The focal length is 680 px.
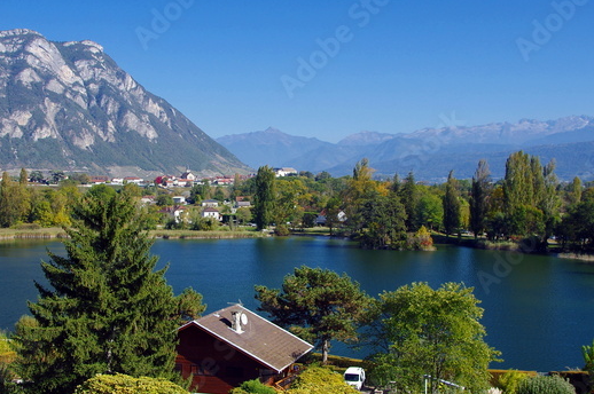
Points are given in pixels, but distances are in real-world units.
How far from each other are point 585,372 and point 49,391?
69.6 feet

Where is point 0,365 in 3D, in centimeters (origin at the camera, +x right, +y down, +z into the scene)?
(-1078, 617, 2419)

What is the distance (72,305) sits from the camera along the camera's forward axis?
19700mm

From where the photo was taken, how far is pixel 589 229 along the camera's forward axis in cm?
8135

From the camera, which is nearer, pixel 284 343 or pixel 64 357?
pixel 64 357

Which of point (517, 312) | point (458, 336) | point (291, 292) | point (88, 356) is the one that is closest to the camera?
point (88, 356)

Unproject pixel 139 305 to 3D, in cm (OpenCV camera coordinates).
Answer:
(-483, 333, 2057)

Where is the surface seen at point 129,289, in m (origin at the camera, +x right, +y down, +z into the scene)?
(-5.18, 2.86, 20.69)

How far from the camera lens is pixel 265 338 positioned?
26463mm

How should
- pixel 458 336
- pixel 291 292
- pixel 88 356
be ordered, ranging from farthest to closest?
pixel 291 292, pixel 458 336, pixel 88 356

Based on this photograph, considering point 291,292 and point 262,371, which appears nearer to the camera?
point 262,371

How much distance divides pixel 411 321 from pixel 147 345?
9.30m

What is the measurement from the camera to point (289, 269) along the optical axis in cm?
6626

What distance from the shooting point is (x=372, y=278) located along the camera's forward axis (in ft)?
199

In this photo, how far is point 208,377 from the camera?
82.7 ft

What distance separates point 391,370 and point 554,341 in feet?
62.6

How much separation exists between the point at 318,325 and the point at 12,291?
3038cm

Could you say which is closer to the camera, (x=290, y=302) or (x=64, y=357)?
(x=64, y=357)

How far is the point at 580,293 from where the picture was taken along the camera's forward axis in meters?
54.8

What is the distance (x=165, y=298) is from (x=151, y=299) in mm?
444

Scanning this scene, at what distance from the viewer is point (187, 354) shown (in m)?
25.3

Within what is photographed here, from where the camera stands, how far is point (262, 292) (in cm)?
3233

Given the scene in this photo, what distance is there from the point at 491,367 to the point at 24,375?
23638 mm
